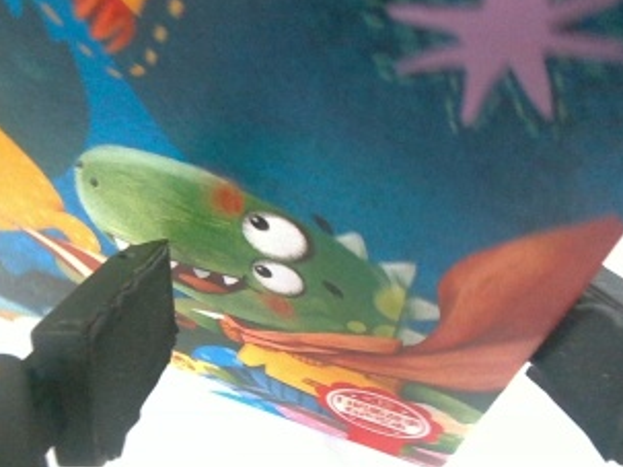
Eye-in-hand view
From the surface at (243, 132) to the surface at (50, 280) it is 3.9 in.
Seen from the camera, of the surface at (206, 85) and the surface at (50, 280) the further one is the surface at (50, 280).
Of the surface at (484, 313) and the surface at (280, 52), the one with the larger depth is the surface at (484, 313).
The depth at the surface at (272, 159) is 2.5 in.
The distance between the lens and the surface at (149, 305) is 3.0 in.
The estimated depth of the surface at (243, 132) from the camera is 2.5 in.
